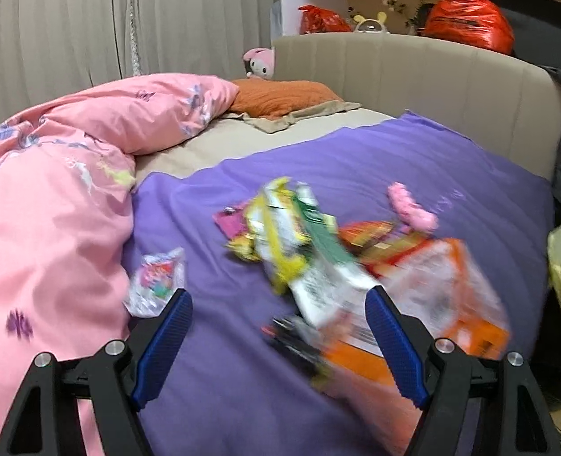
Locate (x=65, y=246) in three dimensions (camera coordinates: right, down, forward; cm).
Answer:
(-18.1, 1.6, 17.8)

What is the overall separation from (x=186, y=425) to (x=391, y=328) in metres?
0.183

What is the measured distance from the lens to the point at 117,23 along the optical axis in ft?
3.944

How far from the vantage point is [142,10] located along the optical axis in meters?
1.253

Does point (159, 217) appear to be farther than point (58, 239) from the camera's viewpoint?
Yes

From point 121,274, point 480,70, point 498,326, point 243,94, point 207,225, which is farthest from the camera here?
point 243,94

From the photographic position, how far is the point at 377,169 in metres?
0.524

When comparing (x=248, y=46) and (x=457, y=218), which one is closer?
(x=457, y=218)

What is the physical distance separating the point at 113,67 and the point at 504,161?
2.152m

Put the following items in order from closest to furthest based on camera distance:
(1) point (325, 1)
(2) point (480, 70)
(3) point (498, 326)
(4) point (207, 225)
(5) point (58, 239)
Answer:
(3) point (498, 326) → (5) point (58, 239) → (4) point (207, 225) → (2) point (480, 70) → (1) point (325, 1)

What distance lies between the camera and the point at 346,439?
15.5cm

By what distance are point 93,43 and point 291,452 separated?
2.135 metres

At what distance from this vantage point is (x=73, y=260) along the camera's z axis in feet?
0.581

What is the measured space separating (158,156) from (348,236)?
0.549 metres

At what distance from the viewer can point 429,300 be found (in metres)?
0.177

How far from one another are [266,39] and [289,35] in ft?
2.489

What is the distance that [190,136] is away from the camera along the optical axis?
28.70 inches

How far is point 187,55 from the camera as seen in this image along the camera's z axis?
1.656m

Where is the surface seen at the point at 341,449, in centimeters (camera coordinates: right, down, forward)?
(4.5, 16.3, 14.8)

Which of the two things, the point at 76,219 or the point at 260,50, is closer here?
the point at 76,219

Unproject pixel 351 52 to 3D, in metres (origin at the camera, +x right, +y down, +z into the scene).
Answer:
(0.304, -0.741, 0.956)

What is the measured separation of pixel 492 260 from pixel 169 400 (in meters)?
0.413

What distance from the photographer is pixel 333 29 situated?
1131 mm
